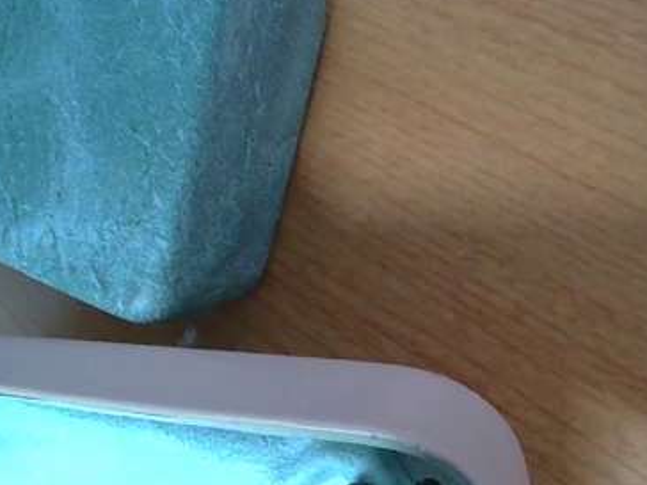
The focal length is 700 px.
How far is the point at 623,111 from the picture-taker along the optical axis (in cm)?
10.8

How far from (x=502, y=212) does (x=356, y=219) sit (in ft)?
0.09

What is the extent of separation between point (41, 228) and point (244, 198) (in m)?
0.04

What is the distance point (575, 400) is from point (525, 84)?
0.05 meters

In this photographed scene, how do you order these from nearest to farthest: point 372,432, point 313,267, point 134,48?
1. point 372,432
2. point 134,48
3. point 313,267

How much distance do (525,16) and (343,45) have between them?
0.04 m

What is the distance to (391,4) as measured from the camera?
0.13 metres

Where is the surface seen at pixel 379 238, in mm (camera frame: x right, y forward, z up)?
(11, 131, 1)

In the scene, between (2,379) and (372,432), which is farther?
(2,379)

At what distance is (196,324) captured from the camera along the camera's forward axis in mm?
155

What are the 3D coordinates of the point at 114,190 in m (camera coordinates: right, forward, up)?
(-0.034, 0.119, 0.008)

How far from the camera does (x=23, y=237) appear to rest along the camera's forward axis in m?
0.13

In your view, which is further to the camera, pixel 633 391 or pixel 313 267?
pixel 313 267

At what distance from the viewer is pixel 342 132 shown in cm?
13.4

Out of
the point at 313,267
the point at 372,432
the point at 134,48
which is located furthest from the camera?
the point at 313,267

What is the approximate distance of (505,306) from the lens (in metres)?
0.12

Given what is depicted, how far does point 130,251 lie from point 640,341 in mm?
85

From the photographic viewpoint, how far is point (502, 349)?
0.12m

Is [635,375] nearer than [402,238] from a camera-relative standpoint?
Yes

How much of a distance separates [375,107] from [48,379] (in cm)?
7.4

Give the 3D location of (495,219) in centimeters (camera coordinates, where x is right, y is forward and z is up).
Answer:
(3.0, 11.9, 0.4)

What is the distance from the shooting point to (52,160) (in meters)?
0.13

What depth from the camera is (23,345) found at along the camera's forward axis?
12.7 centimetres
